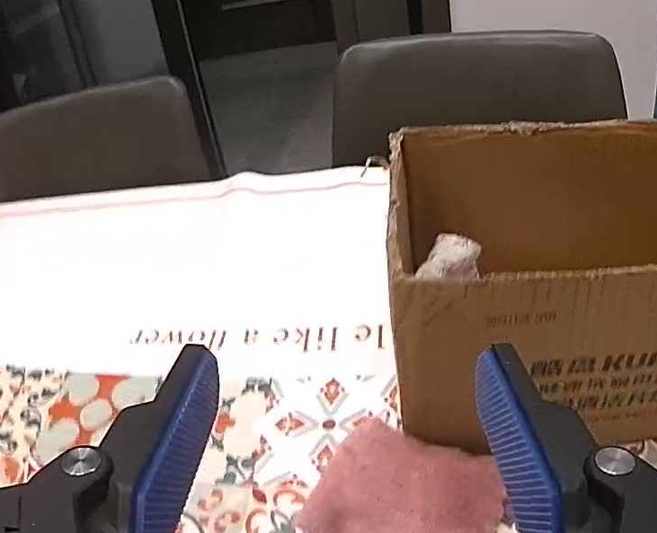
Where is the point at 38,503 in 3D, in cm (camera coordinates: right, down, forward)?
(-4.4, 3.7, 7.0)

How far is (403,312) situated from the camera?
245 millimetres

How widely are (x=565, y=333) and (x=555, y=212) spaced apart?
147mm

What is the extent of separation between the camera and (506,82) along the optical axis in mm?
618

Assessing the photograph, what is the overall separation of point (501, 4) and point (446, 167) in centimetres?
109.2

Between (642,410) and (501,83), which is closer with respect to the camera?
(642,410)

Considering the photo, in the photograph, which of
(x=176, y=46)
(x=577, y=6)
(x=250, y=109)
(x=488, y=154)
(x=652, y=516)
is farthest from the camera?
(x=250, y=109)

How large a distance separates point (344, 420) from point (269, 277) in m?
0.174

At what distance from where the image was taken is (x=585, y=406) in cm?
27.4

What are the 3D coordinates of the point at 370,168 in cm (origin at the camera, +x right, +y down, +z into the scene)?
(4.7, -10.9, 60.9)

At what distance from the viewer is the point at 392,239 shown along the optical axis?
0.831 ft

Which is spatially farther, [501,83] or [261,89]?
[261,89]

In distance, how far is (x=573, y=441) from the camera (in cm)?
8.5

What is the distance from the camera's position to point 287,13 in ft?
10.048

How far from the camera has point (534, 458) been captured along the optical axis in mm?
84

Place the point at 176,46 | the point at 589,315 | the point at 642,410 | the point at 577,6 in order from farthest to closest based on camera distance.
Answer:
the point at 176,46
the point at 577,6
the point at 642,410
the point at 589,315

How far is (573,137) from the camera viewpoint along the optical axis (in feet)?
1.059

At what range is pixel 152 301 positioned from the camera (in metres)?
0.491

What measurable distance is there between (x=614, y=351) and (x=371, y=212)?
336 millimetres

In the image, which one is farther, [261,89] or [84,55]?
[261,89]

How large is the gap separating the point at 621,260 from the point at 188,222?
430mm

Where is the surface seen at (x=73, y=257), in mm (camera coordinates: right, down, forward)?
(-281, -5, 565)

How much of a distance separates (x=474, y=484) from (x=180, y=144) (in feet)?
1.786
